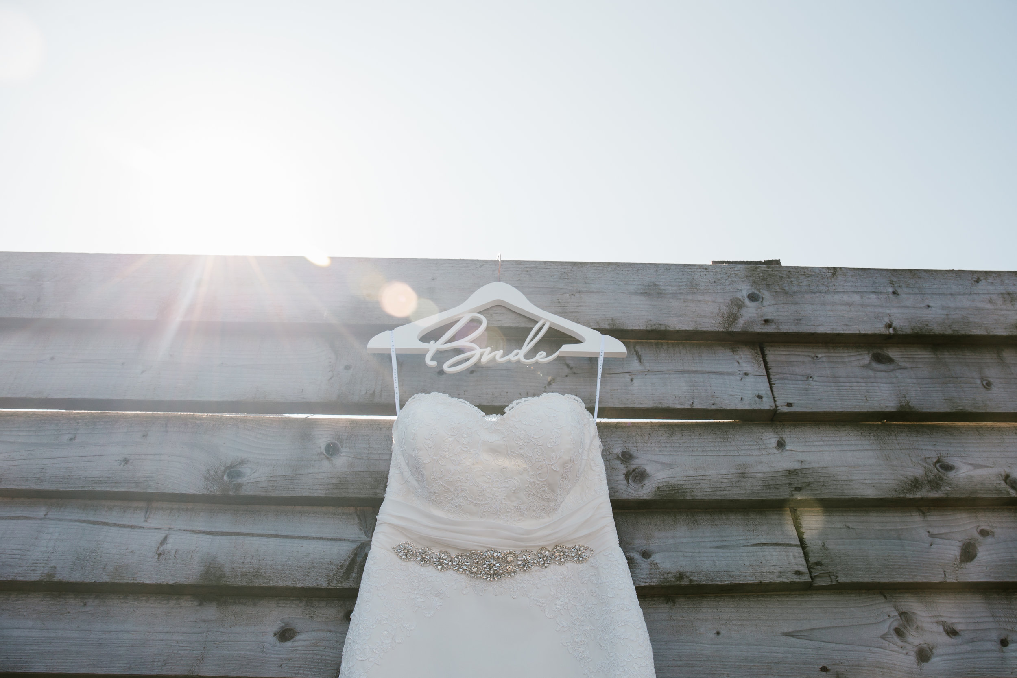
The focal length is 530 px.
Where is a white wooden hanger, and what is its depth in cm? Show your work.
Pixel: (477, 353)
Edge pixels: (375, 335), (623, 345)
Span in the image = sqrt((623 - 375)**2 + (345 - 335)**2) = 248 px
Actual span ~ 47.1 cm
Distance = focal length * actual span / span in the image = 530 * 47.1 / 248 = 100.7 cm
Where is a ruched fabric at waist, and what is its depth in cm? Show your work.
Pixel: (493, 532)
Edge pixels: (375, 528), (615, 532)
Span in the image = sqrt((615 - 375)**2 + (532 - 528)**2) = 240 px
Actual span ~ 36.8 cm
Distance = focal length * actual span / span in the image = 530 * 36.8 / 240 = 81.3 cm
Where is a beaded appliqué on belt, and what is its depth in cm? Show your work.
Pixel: (493, 560)
Edge pixels: (400, 558), (589, 558)
Span in the image = 589 - 400 = 189 px
Actual span ~ 28.6 cm
Distance = focal length * actual span / span in the image = 530 * 28.6 / 189 = 80.2 cm
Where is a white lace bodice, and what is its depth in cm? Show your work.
Pixel: (495, 458)
Edge pixels: (393, 456), (599, 458)
Span in the image = sqrt((599 - 393)**2 + (458 - 456)**2) = 206 px
Actual span ~ 32.5 cm
Distance = focal length * actual span / span in the image = 530 * 32.5 / 206 = 83.6 cm
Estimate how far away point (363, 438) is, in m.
0.998
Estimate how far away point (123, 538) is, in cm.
94.3
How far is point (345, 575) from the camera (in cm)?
90.8
